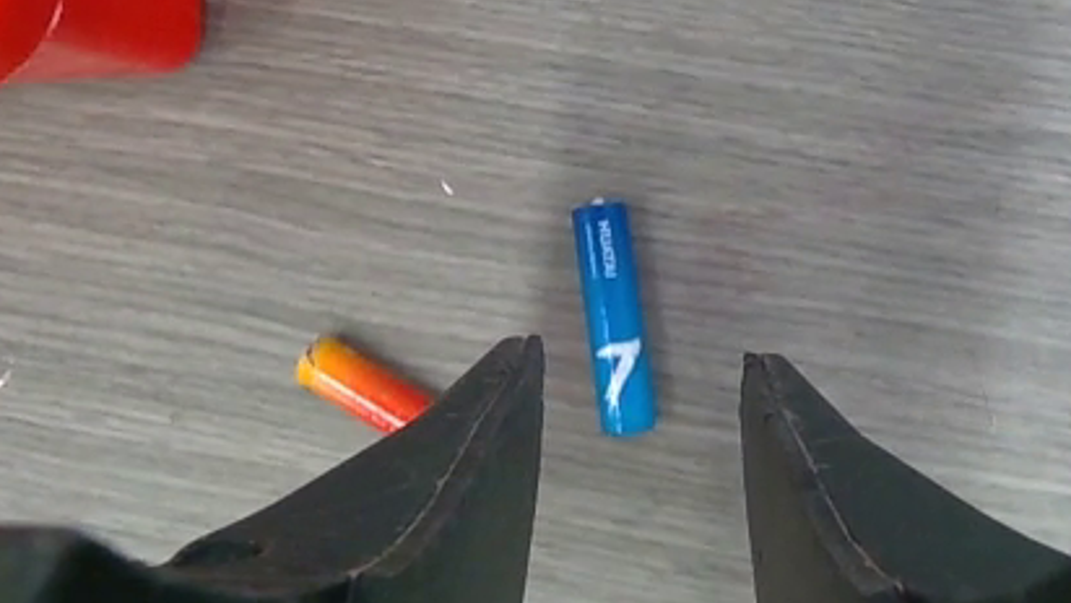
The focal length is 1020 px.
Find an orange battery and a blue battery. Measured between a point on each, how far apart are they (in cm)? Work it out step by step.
Orange battery: at (331, 367), depth ~ 18.9 cm
Blue battery: at (627, 393), depth ~ 18.3 cm
Difference across the image ~ 5.5 cm
Depth difference = 18.9 - 18.3 = 0.6 cm
Distance = sqrt(difference across the image**2 + depth difference**2) = sqrt(5.5**2 + 0.6**2) = 5.5 cm
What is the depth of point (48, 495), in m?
0.203
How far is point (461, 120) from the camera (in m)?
0.196
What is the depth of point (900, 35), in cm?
18.8
